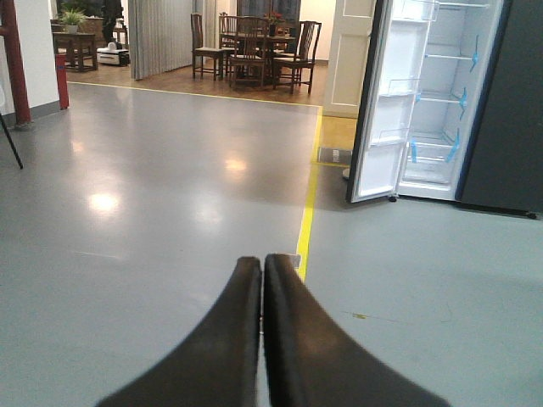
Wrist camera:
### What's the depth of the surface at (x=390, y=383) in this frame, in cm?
about 6.3 centimetres

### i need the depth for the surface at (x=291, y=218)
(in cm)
about 227.1 centimetres

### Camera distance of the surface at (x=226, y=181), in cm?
about 272.5 centimetres

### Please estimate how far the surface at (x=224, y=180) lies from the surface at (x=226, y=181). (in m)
about 0.023 metres

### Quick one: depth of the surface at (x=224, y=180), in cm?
about 274.1 centimetres

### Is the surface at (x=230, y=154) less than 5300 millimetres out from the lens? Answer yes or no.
yes

